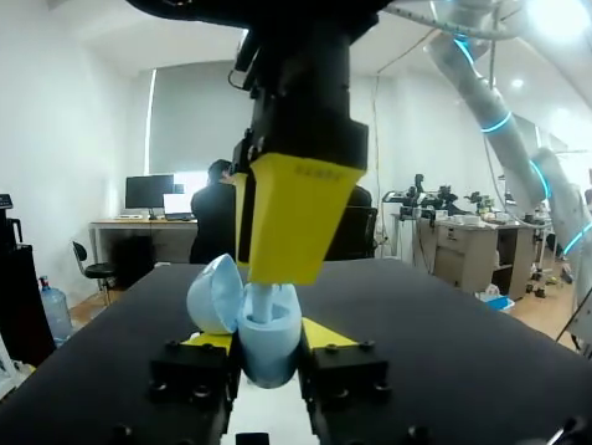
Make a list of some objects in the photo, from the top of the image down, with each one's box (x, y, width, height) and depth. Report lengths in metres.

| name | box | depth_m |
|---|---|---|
| black computer monitor | [125, 174, 49, 35] | 2.368 |
| laptop | [163, 194, 31, 27] | 2.214 |
| black office chair | [325, 206, 52, 55] | 1.728 |
| gray desk | [89, 219, 108, 45] | 2.567 |
| black office chair | [72, 241, 43, 65] | 1.559 |

